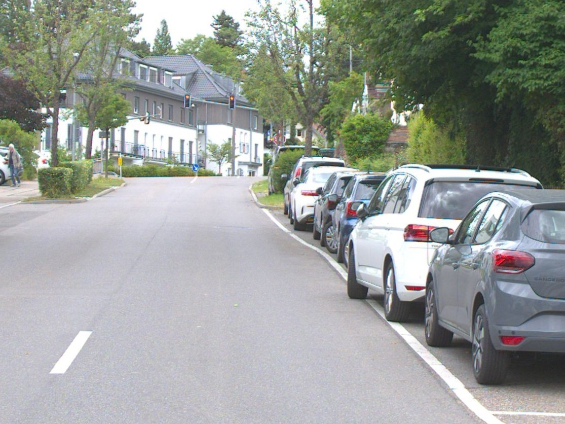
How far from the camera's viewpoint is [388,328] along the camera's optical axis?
17508 mm

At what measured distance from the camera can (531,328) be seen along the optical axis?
42.5 feet

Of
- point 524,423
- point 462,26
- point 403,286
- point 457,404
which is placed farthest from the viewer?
point 462,26

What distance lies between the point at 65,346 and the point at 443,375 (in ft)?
11.0

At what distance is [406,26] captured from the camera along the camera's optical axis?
29652 mm

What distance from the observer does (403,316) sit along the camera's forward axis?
59.7 ft

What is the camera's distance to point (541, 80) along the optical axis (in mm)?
27417

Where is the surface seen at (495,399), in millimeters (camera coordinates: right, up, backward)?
(1573, -1377, -12869)

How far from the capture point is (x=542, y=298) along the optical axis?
12951 mm

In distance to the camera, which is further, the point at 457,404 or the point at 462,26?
the point at 462,26

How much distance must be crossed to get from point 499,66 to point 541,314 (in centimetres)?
1948

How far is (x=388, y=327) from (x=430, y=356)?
251 centimetres

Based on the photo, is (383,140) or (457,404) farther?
(383,140)

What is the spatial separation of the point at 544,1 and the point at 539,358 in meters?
14.7

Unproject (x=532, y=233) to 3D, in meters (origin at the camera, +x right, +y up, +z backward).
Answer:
(1.93, -0.16, -13.41)

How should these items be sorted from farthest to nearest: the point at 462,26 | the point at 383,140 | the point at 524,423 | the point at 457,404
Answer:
the point at 383,140 → the point at 462,26 → the point at 457,404 → the point at 524,423

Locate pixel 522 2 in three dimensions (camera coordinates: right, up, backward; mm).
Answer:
(4134, 3588, -30097)

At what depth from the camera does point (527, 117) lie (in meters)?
34.5

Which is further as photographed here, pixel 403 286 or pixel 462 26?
pixel 462 26

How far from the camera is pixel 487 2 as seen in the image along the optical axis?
29.6 m

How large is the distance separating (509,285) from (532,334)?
0.41m

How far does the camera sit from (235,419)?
11.5 meters

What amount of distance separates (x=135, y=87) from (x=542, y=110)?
3992 cm
